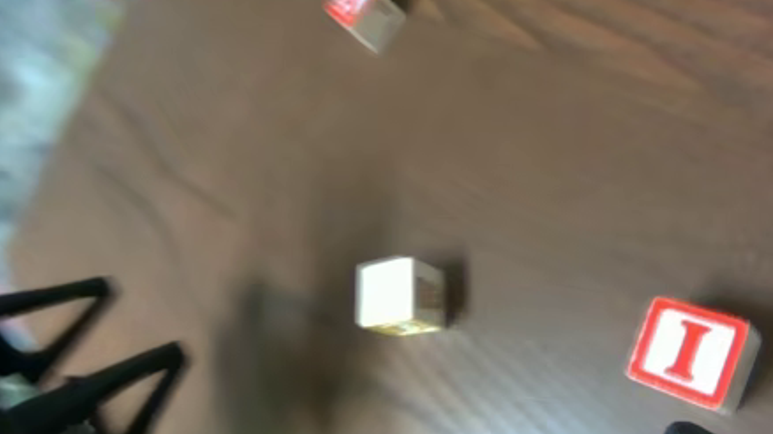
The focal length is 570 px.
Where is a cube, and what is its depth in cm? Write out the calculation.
Position in the image: (697, 343)
Endpoints: (640, 335), (748, 371)
Size in the image = sqrt((748 - 640)^2 + (371 - 335)^2) = 114 px
Actual size ≈ 3.8 cm
Distance from the camera = focal length * actual size / size in the image = 570 * 3.8 / 114 = 19.0 cm
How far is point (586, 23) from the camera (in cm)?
27.2
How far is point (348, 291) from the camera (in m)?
0.33
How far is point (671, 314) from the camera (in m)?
0.19
